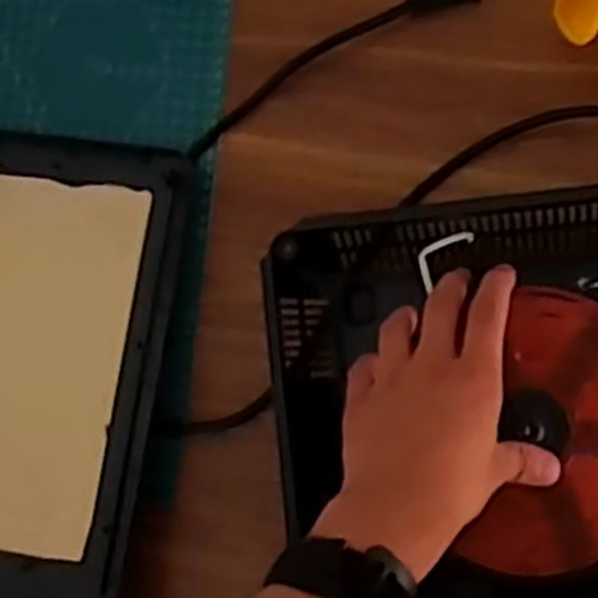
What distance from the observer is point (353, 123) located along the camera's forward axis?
0.60 metres

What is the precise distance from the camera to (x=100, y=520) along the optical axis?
1.925ft

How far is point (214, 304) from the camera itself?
60.6 cm

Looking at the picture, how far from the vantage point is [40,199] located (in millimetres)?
619

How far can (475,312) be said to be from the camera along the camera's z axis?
504 mm

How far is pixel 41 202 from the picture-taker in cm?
61.8

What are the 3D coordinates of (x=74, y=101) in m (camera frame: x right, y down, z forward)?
(-0.141, -0.125, 0.642)

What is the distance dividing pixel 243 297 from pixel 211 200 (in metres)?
0.06

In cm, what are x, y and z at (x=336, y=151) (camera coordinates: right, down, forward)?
(2.3, -8.9, 59.9)

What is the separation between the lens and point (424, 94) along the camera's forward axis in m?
0.59

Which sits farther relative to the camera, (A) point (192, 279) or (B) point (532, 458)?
(A) point (192, 279)

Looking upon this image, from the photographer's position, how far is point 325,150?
600 millimetres

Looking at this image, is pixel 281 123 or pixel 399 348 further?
pixel 281 123

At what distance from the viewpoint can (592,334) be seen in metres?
0.52

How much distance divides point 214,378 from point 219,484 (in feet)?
0.21

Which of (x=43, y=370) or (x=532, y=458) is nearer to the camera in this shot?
(x=532, y=458)

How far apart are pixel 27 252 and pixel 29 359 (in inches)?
2.58

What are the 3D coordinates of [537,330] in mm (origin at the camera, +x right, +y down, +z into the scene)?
(129, 17, 523)

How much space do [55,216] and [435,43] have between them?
0.833 ft

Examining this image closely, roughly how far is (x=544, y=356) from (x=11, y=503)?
0.32 m
